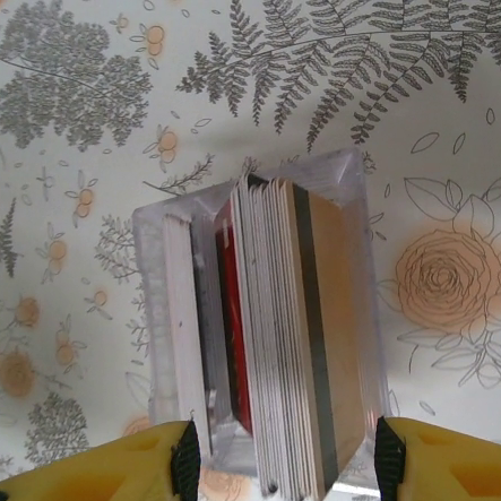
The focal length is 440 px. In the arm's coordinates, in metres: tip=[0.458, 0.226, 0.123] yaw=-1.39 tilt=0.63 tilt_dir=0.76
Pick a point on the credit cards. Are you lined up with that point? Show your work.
Credit cards: pixel (282, 339)
Spot straight below the gripper: (323, 411)
Error right in the image ~ -0.010 m
Error up in the image ~ 0.019 m
Image right, in the arm's axes = (cos(yaw), sin(yaw)) = (cos(-1.39), sin(-1.39)) = (0.180, -0.984)
Image up, in the arm's axes = (-sin(yaw), cos(yaw)) = (0.984, 0.180)
Move = error right * image right + error up * image up = -0.010 * (0.180, -0.984) + 0.019 * (0.984, 0.180) = (0.017, 0.013) m
Goal = tip + move = (0.458, 0.226) + (0.017, 0.013) = (0.475, 0.239) m
Distance to move = sqrt(0.017**2 + 0.013**2) = 0.021 m
Lined up (within 0.02 m)? 0.021 >= 0.02, so no
